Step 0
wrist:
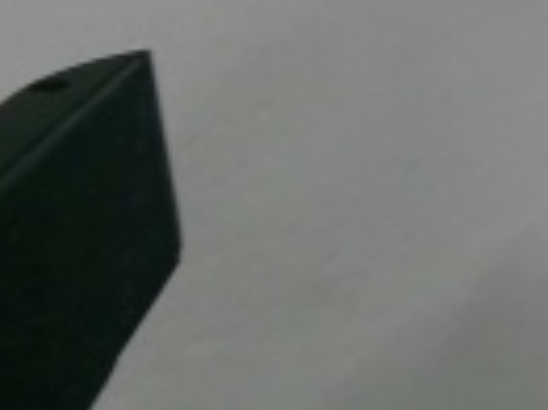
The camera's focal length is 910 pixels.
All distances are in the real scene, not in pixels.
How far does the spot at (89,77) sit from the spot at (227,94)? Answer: 0.078 m.
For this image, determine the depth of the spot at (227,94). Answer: 0.173 m.
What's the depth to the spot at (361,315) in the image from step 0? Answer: 0.149 m.
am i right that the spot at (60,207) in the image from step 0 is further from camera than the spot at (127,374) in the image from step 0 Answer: No.
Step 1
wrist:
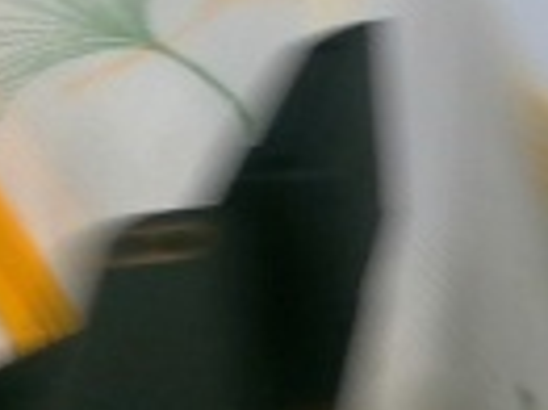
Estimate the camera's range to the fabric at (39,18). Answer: 0.211 m.
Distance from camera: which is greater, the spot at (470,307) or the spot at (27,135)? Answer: The spot at (27,135).
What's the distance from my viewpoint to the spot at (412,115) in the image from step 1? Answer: 0.187 m.
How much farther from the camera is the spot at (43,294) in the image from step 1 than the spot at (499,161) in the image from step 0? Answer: 0.034 m.
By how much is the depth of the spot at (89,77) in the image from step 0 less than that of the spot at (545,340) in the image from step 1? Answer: 0.070 m.
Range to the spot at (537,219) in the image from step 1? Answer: 0.176 m.
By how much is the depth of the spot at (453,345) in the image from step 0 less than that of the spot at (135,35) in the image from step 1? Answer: 0.063 m.
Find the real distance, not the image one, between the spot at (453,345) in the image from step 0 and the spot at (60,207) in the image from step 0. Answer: 0.076 m.
